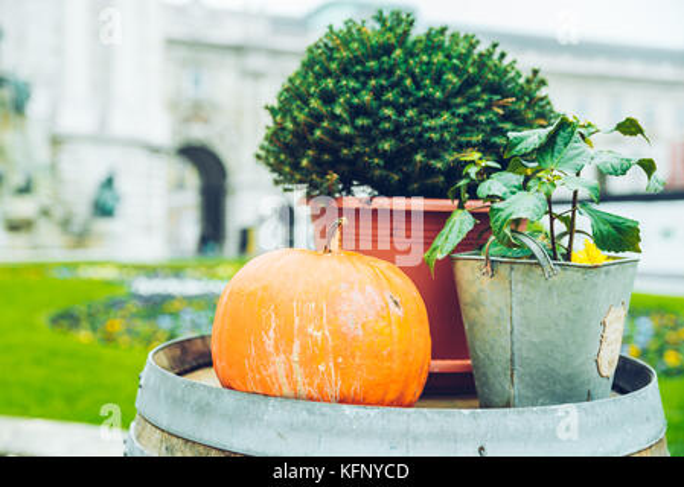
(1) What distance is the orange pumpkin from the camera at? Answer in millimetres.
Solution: 1045 mm
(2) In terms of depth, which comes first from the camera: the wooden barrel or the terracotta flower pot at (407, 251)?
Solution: the wooden barrel
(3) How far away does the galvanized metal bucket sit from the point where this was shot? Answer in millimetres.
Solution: 1031 mm
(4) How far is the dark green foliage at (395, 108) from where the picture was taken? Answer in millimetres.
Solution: 1239 mm
